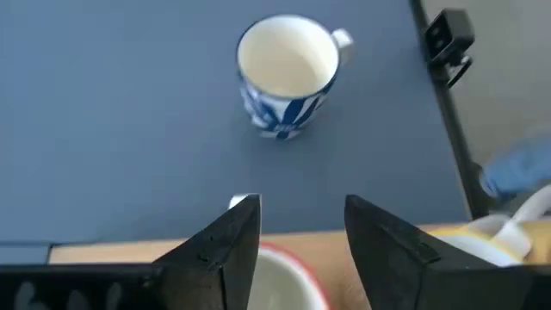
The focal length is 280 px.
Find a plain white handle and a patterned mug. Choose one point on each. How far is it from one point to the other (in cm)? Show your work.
Plain white handle: pixel (341, 35), depth ≈ 25.2 cm
Patterned mug: pixel (294, 55), depth ≈ 26.0 cm
Gap across the image ≈ 4.5 cm
Depth gap = 26.0 − 25.2 = 0.8 cm
Straight-line distance = √(gap across the image² + depth gap²) = √(4.5² + 0.8²) = 4.6 cm
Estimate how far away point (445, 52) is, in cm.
32.6
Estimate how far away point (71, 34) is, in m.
0.342
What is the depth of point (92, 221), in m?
0.281
